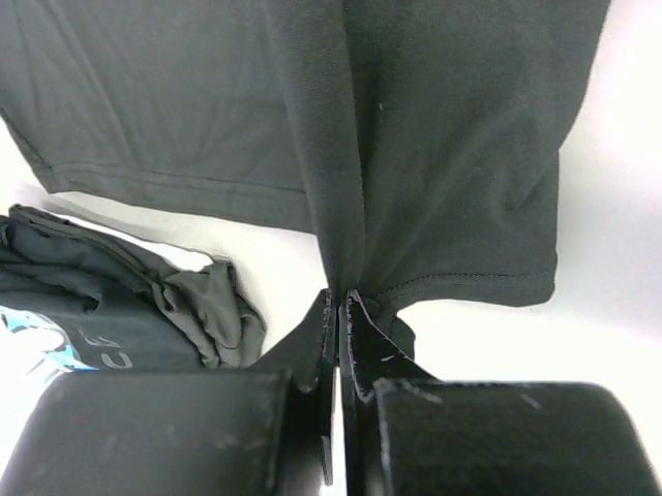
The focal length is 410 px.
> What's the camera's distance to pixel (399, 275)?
18.5 cm
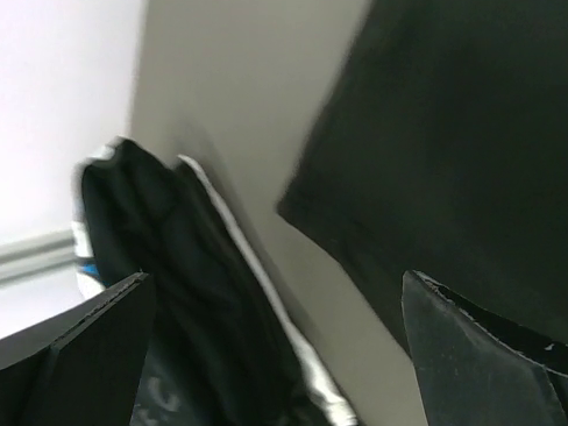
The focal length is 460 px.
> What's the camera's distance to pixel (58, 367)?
8.5 cm
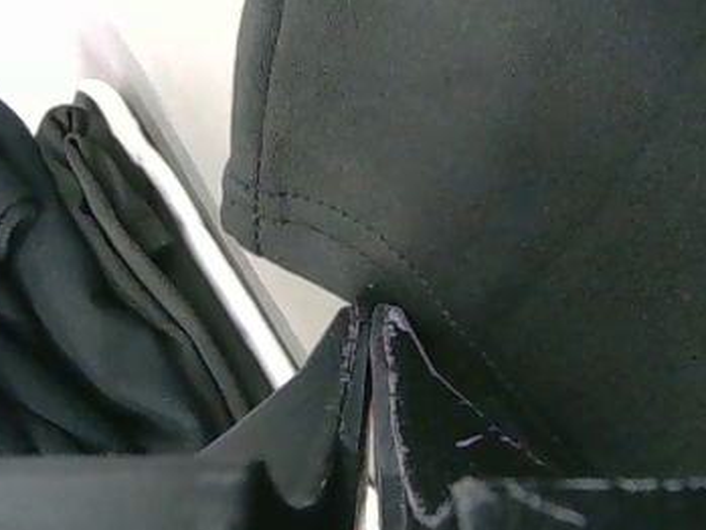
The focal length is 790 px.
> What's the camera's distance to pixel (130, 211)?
21.1 cm
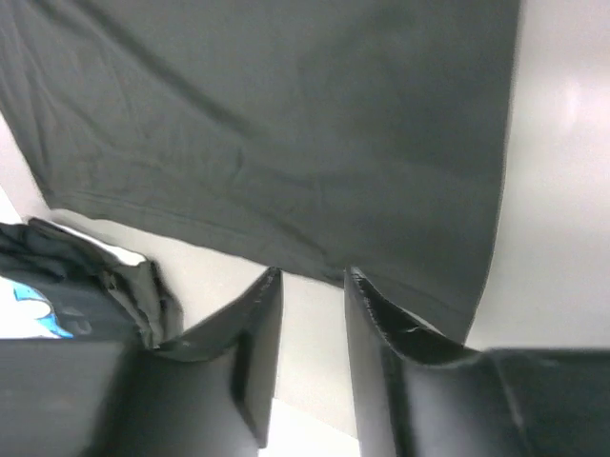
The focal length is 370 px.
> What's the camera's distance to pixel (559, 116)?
14.8 cm
